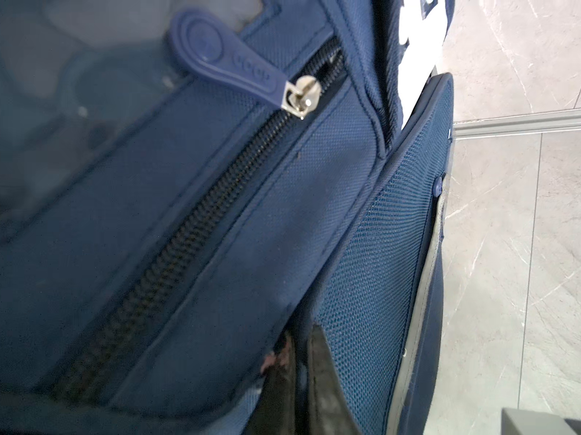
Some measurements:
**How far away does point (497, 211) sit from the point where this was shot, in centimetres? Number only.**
60.1

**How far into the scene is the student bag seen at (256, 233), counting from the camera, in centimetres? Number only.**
7.8

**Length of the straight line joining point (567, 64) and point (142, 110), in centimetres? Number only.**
70.7

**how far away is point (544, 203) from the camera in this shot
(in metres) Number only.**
0.545

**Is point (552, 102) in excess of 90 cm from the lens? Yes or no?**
No.

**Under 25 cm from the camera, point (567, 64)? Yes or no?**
No.

